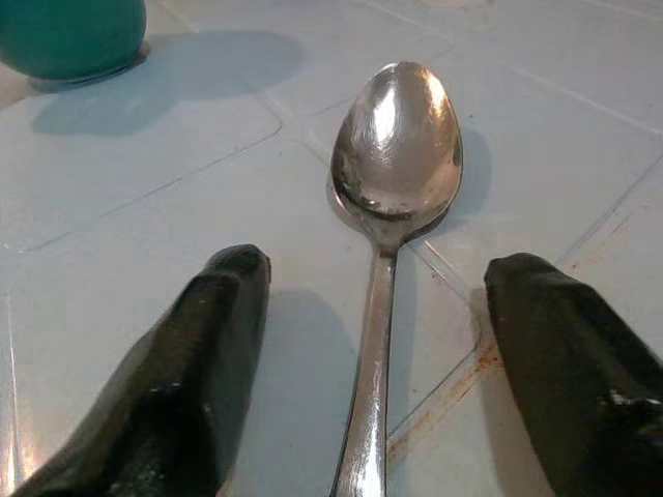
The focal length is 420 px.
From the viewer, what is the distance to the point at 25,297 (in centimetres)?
11.4

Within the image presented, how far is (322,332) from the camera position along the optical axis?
10.3cm

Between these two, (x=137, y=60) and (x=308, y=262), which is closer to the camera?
(x=308, y=262)

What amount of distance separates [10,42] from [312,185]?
14.7 cm

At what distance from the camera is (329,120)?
16.9cm

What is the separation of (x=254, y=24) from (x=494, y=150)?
0.558ft

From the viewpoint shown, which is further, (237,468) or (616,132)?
(616,132)

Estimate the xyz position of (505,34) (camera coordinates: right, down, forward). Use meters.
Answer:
(0.090, -0.108, 0.221)

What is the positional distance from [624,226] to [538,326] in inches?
2.74

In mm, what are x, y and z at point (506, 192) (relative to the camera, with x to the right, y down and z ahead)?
(56, -16, 136)

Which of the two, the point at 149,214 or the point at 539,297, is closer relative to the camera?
the point at 539,297

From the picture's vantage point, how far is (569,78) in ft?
0.61

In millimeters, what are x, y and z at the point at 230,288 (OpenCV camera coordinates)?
(-19, 9, 78)

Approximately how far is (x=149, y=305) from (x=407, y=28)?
0.20 metres

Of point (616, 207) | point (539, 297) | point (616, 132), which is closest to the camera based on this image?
point (539, 297)

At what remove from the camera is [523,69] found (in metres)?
0.19

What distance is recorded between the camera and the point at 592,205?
13.1 cm

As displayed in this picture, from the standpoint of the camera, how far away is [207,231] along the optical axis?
129 millimetres

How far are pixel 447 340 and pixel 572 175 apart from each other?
0.264ft

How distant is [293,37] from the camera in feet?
0.75

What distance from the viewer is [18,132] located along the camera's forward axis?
17.2 cm

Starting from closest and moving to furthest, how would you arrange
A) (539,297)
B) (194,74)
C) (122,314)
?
1. (539,297)
2. (122,314)
3. (194,74)

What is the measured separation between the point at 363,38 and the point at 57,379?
0.673 ft
